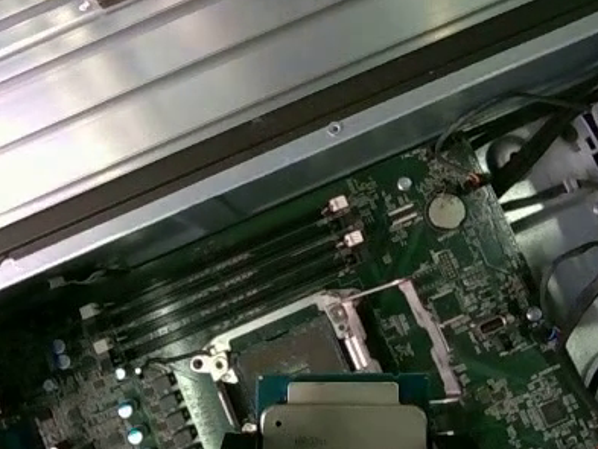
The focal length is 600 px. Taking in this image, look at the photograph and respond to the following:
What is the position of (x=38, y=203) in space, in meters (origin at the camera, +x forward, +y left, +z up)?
(0.376, 0.163, 0.013)

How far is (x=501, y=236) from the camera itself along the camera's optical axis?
337 millimetres

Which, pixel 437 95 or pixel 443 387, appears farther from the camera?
pixel 443 387

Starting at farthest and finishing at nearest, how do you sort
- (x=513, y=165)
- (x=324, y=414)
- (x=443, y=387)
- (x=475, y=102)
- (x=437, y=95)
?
1. (x=513, y=165)
2. (x=443, y=387)
3. (x=475, y=102)
4. (x=437, y=95)
5. (x=324, y=414)

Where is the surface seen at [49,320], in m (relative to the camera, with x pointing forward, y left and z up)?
(0.342, 0.141, -0.054)

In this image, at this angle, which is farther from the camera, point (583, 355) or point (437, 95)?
point (583, 355)

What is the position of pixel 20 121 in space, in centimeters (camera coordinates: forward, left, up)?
(38.3, 17.9, 6.6)

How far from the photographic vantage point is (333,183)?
34.2 cm

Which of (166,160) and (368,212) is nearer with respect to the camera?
(166,160)

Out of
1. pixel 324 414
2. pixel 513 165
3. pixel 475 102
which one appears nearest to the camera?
pixel 324 414

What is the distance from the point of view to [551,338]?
322 mm

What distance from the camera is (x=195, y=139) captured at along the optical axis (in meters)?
0.375

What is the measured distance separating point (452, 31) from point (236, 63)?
0.137 metres

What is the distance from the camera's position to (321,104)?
19.5 cm

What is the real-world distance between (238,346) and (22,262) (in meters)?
0.162

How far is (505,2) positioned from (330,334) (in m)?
0.232

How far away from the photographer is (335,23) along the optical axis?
37.6cm

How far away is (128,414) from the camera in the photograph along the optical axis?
0.330 metres

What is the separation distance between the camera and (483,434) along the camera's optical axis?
329mm

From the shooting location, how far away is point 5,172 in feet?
1.247

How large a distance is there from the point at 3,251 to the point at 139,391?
6.55 inches

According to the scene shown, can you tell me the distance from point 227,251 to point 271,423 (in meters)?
0.198

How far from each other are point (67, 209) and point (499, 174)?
249mm
